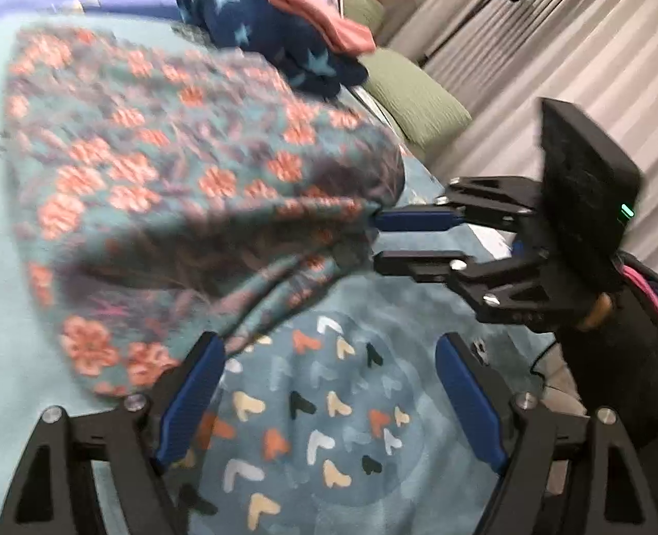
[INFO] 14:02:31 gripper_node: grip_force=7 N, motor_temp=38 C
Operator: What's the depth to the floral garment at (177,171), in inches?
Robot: 5.2in
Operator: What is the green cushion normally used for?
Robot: It is normally used for resting or leaning on comfortably.
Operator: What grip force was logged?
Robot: The logged grip force was 7 N.
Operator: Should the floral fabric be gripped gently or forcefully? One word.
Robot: Gently
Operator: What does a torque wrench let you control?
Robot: How tightly a bolt is turned
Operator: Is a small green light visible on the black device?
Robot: Yes, a small green light is glowing on the black device.
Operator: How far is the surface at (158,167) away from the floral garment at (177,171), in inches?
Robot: 0.4in
